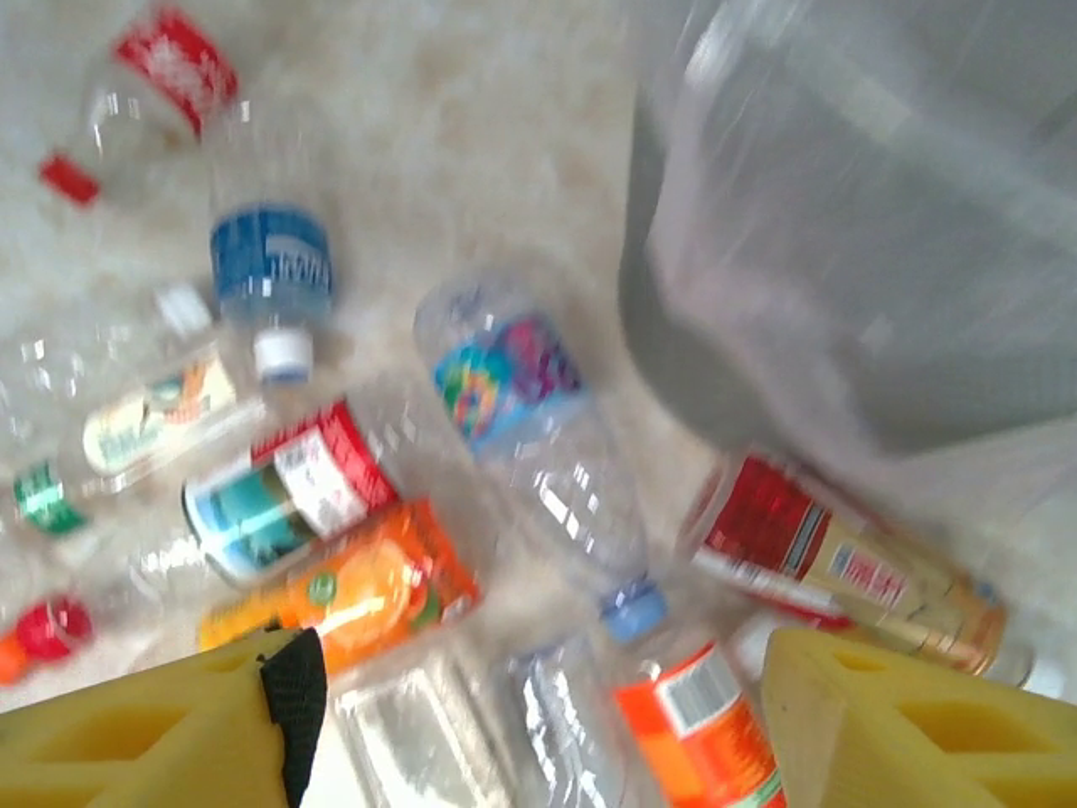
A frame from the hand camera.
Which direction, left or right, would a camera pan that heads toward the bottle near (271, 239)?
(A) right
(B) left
B
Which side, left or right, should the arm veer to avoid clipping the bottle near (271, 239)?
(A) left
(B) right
B
